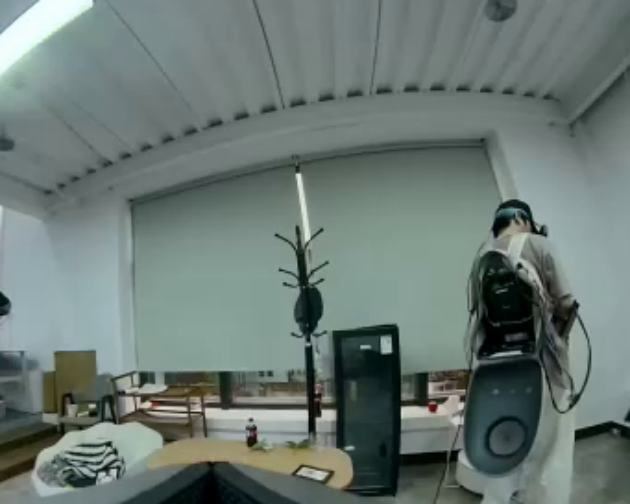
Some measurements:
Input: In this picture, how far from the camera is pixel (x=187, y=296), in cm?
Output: 220.4
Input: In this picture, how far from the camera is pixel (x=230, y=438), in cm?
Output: 174.8
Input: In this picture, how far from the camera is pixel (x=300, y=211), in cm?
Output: 236.5
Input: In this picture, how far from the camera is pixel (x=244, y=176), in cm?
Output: 245.4
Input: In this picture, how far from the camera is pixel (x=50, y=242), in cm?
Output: 218.4
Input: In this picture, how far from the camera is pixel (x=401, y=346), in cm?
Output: 208.9
